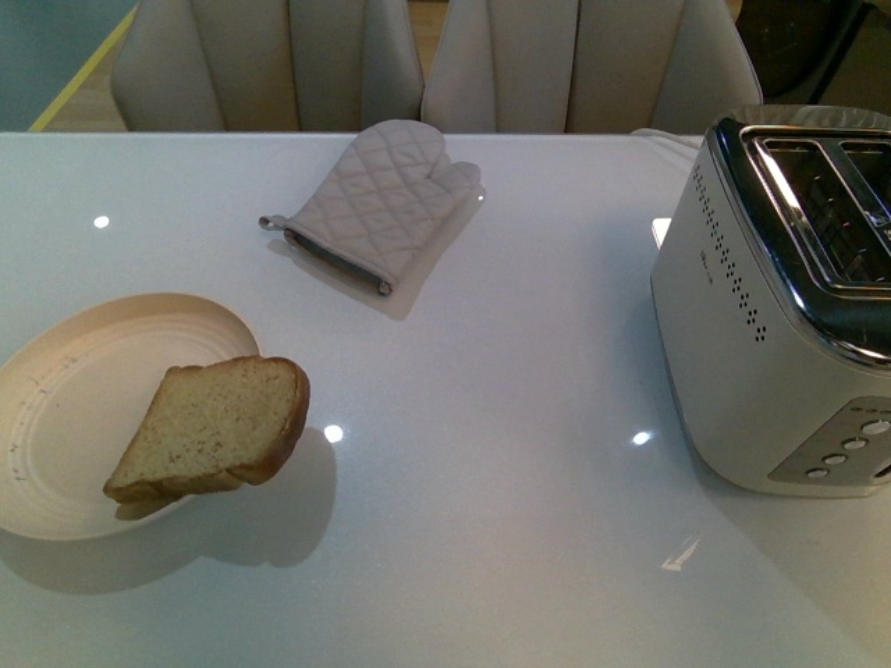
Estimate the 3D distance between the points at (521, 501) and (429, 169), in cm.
40.4
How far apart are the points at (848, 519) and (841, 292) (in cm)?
19.0
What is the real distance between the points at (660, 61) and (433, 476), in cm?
74.8
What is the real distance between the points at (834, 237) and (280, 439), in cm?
40.2
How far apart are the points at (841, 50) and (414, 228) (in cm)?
169.0
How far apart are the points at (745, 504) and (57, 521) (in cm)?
52.1
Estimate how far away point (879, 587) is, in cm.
38.2
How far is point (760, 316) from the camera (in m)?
0.322
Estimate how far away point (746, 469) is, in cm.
38.3
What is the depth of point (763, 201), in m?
0.354
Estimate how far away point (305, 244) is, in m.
0.585
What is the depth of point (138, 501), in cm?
38.6
